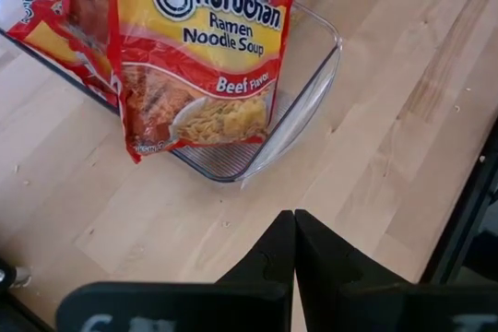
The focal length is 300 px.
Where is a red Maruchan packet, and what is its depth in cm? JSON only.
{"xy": [202, 46], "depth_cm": 18.4}
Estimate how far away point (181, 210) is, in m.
0.285
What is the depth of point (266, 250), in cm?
7.2
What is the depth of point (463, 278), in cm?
28.0
